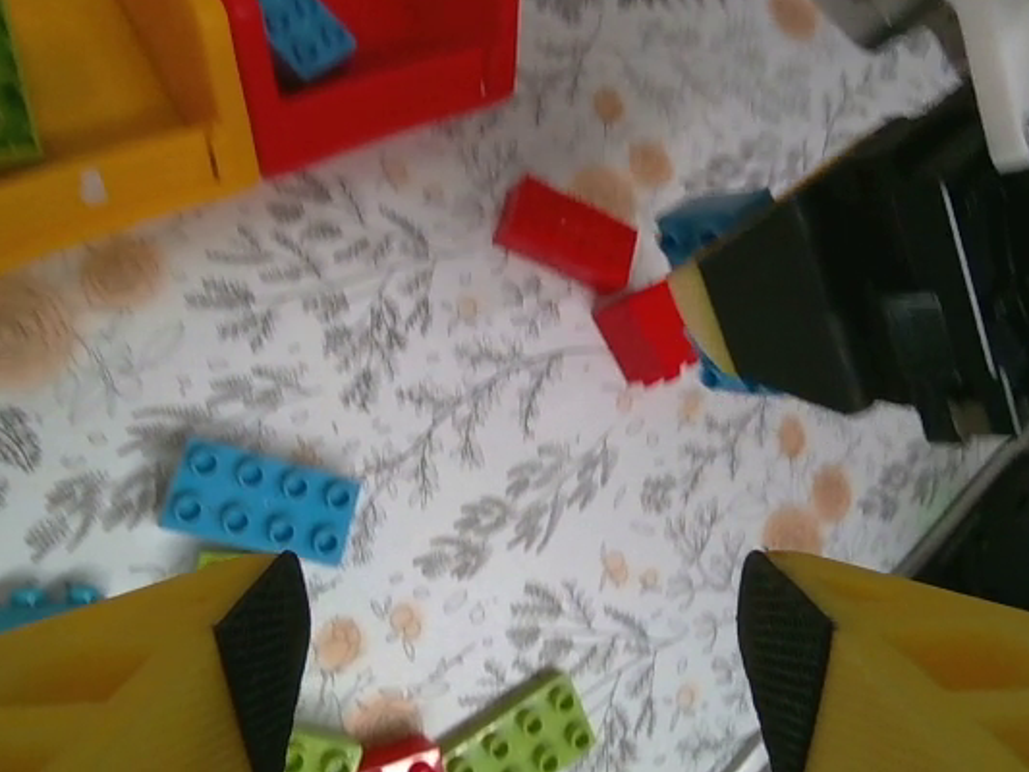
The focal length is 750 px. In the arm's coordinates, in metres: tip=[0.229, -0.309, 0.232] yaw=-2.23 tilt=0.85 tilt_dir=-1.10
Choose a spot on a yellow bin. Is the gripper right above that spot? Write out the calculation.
Yellow bin: at (116, 16)
Spot straight below the gripper: (270, 560)
Error right in the image ≈ -0.077 m
Error up in the image ≈ 0.207 m
Image right, in the arm's axes = (cos(yaw), sin(yaw)) = (cos(-2.23), sin(-2.23)) = (-0.612, -0.790)
Image up, in the arm's axes = (-sin(yaw), cos(yaw)) = (0.790, -0.612)
Move = error right × image right + error up × image up = -0.077 × (-0.612, -0.790) + 0.207 × (0.790, -0.612) = (0.211, -0.066) m
New position = tip + move = (0.229, -0.309) + (0.211, -0.066) = (0.440, -0.375) m
Length of the move = √(0.211² + (-0.066)²) = 0.221 m
Lined up (within 0.02 m)? 0.221 ≥ 0.02, so no
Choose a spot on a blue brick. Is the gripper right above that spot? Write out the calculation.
Blue brick: at (238, 498)
Spot straight below the gripper: (270, 560)
Error right in the image ≈ -0.015 m
Error up in the image ≈ 0.021 m
Image right, in the arm's axes = (cos(yaw), sin(yaw)) = (cos(-2.23), sin(-2.23)) = (-0.612, -0.790)
Image up, in the arm's axes = (-sin(yaw), cos(yaw)) = (0.790, -0.612)
Move = error right × image right + error up × image up = -0.015 × (-0.612, -0.790) + 0.021 × (0.790, -0.612) = (0.026, -0.001) m
New position = tip + move = (0.229, -0.309) + (0.026, -0.001) = (0.255, -0.310) m
Length of the move = √(0.026² + (-0.001)²) = 0.026 m
Lined up (within 0.02 m)? 0.026 ≥ 0.02, so no
